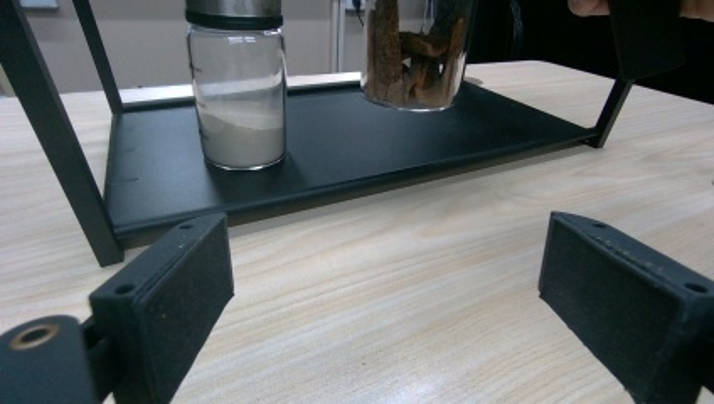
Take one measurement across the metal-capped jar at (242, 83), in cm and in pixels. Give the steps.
Actual size ≈ 5.5 cm
Edge pixels: (193, 86), (285, 81)
Apparent size = √((285 − 193)² + (86 − 81)²) = 92 px
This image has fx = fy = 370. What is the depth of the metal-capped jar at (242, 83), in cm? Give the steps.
Distance from the camera = focal length × actual size ÷ apparent size = 370 × 5.5 ÷ 92 = 22.1 cm
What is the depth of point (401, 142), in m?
0.300
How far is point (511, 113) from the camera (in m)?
0.373
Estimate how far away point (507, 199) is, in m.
0.251
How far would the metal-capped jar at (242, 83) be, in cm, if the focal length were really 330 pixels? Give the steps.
Distance from the camera = focal length × actual size ÷ apparent size = 330 × 5.5 ÷ 92 = 19.7 cm
